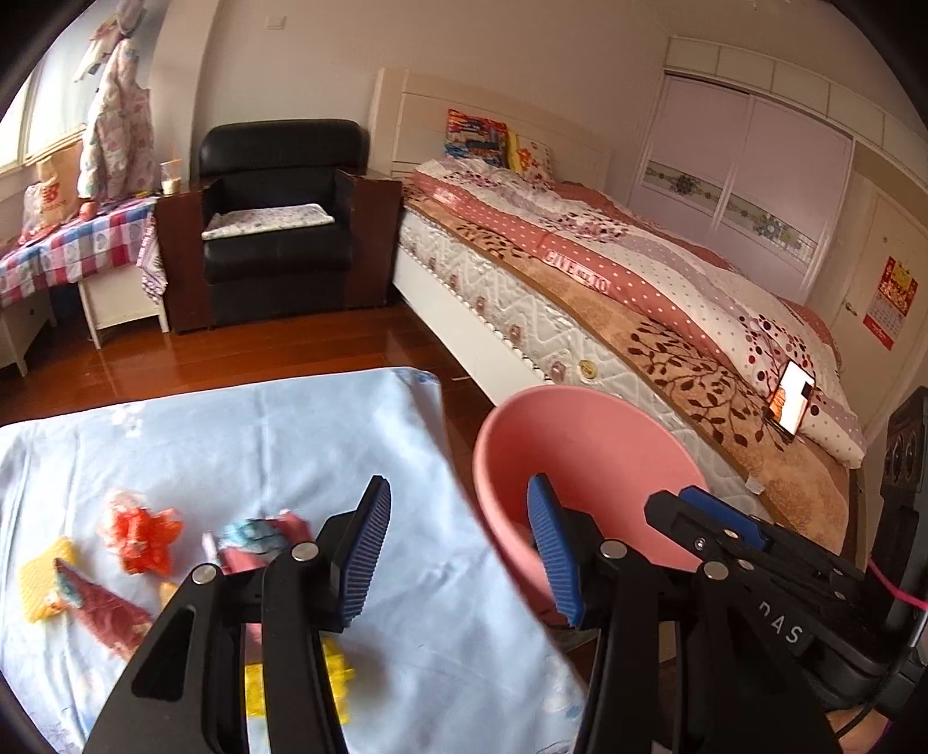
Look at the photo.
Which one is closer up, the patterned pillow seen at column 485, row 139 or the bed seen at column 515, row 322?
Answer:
bed
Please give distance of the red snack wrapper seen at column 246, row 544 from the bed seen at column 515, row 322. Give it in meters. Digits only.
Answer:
0.762
